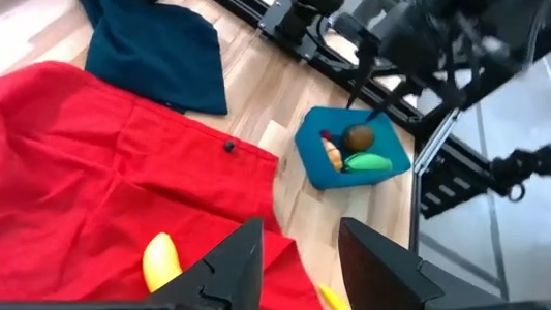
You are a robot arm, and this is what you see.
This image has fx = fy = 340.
### Would lifting the red cloth located at 84,172 straight up in the picture leave it on the left side of the image?
Options: no | yes
yes

### Hand placement for shoving the yellow toy banana located at 162,270 toward the gripper: right or left side of it, from the camera's view?
Options: left | right
left

